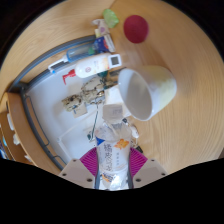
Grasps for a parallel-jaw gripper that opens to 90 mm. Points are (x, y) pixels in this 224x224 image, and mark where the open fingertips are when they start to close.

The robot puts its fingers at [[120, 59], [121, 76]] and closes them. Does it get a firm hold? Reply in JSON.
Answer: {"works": false, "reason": "slips"}

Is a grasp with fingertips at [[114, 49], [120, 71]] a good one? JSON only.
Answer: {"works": true}

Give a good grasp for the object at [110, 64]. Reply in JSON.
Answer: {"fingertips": [[115, 50], [118, 69]]}

